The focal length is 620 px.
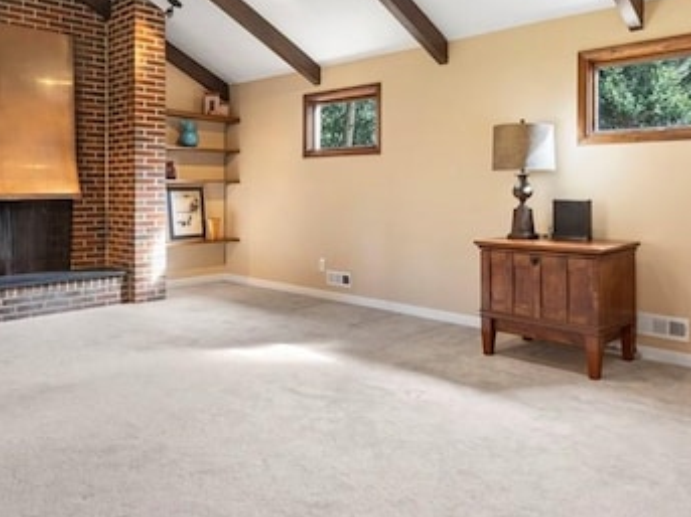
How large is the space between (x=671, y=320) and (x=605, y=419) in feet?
4.06

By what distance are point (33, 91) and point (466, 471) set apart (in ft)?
17.7

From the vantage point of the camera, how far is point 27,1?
6.12m

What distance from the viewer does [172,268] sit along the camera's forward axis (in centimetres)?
760

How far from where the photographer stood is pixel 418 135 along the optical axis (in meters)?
5.49

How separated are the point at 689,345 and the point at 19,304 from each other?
17.6 feet

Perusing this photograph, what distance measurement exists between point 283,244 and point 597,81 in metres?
3.94

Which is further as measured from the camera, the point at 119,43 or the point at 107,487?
the point at 119,43

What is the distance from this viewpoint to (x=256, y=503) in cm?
245

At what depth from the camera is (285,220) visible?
23.1 feet

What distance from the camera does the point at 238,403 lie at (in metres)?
3.52

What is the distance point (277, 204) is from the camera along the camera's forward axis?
712 centimetres

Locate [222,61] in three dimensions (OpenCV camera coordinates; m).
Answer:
(-1.38, -2.26, 7.10)

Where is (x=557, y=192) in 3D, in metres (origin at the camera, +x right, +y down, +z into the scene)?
(1.57, -0.49, 4.46)

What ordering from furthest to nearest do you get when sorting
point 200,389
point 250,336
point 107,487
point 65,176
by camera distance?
point 65,176
point 250,336
point 200,389
point 107,487

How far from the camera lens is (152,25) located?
630 cm

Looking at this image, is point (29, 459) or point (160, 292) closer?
point (29, 459)

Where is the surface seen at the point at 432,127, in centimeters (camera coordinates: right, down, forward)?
(77, -116, 535)

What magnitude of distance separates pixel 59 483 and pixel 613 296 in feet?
9.96

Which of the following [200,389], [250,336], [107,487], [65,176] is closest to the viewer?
[107,487]

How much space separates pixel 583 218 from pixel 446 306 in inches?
63.6

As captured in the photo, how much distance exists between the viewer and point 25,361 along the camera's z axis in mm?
4485
